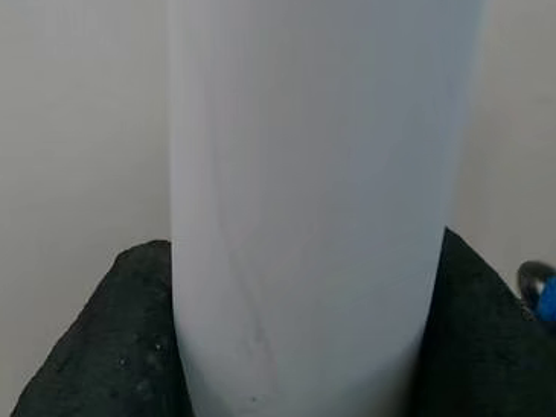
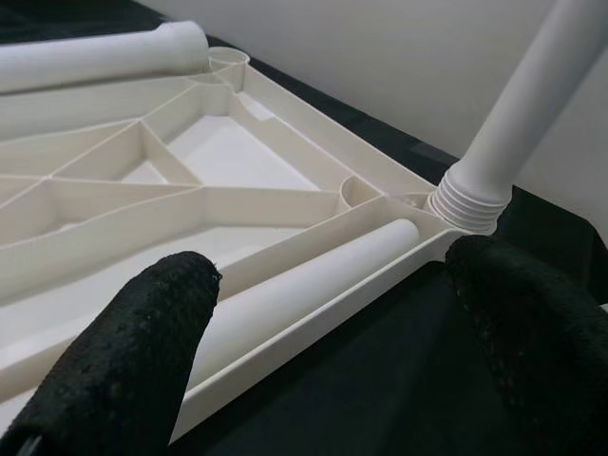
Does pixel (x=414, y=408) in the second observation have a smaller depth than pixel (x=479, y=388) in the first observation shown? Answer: no
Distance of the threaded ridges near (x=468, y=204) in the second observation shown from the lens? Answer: 29.0 centimeters
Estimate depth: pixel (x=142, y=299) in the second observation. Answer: 7.0 centimeters
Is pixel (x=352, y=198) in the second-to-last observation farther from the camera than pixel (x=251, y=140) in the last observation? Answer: no
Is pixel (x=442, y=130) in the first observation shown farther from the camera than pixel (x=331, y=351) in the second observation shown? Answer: no
